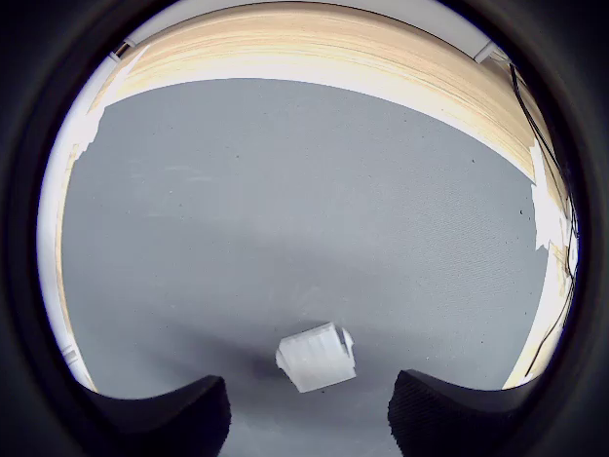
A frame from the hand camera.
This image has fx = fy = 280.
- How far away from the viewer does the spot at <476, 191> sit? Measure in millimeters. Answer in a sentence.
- It's about 103 millimetres away.
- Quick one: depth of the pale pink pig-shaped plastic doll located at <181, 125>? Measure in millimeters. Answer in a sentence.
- I don't see the pale pink pig-shaped plastic doll anywhere in the frame.
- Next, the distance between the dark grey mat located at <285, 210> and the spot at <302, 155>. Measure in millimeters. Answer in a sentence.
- I'd say 23 millimetres.
